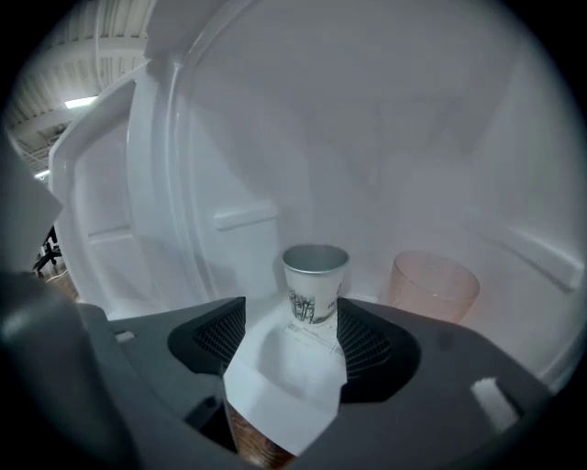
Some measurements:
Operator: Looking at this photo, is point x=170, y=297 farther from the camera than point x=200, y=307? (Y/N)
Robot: Y
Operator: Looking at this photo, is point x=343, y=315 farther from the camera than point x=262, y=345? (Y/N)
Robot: N
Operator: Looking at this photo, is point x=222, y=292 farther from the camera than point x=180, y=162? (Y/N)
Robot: Y
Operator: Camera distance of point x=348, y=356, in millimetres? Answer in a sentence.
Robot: Its depth is about 68 mm.
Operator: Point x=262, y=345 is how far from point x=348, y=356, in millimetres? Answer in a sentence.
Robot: It's about 114 mm.
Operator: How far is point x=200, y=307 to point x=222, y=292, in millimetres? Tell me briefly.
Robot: Estimated: 72 mm.
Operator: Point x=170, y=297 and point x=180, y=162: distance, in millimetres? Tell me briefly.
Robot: 119 mm
